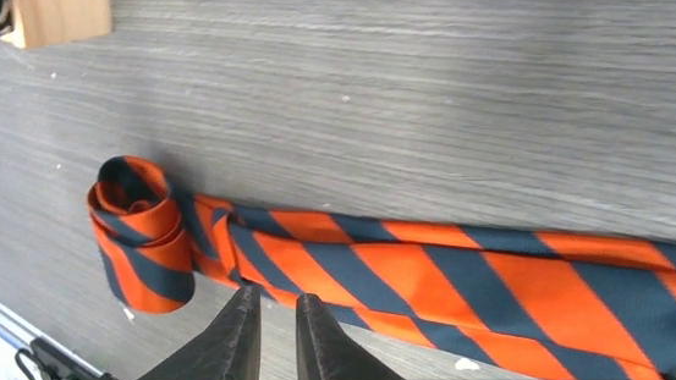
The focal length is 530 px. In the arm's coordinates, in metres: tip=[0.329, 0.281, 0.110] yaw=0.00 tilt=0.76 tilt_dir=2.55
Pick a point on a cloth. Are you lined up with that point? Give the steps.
Cloth: pixel (569, 307)
Going straight down, the gripper lands at: (423, 196)
Offset right in the image ≈ 0.064 m
Offset up in the image ≈ -0.022 m
Image right, in the arm's axes = (cos(yaw), sin(yaw)) = (cos(0.00), sin(0.00)) = (1.000, 0.000)
Image up, in the arm's axes = (-sin(yaw), cos(yaw)) = (0.000, 1.000)
Move = offset right * image right + offset up * image up = 0.064 * (1.000, 0.000) + (-0.022) * (0.000, 1.000) = (0.064, -0.022) m
Target = tip + move = (0.329, 0.281) + (0.064, -0.022) = (0.393, 0.259) m
Distance to move = sqrt(0.064^2 + (-0.022)^2) = 0.068 m
Lined up (within 0.02 m)? 0.068 >= 0.02, so no
